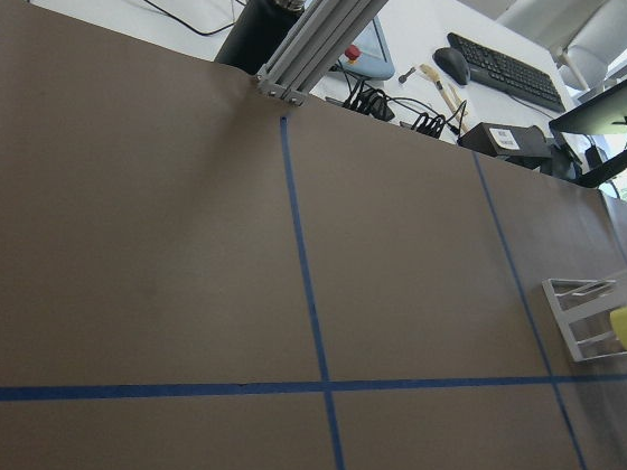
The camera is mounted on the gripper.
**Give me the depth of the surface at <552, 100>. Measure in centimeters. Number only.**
130.7

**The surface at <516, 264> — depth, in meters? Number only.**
0.759

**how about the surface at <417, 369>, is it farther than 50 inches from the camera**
No.

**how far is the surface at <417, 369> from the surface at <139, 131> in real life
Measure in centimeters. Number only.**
38.9

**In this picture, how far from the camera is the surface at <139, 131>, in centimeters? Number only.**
53.0

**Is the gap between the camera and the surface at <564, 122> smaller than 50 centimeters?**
No.

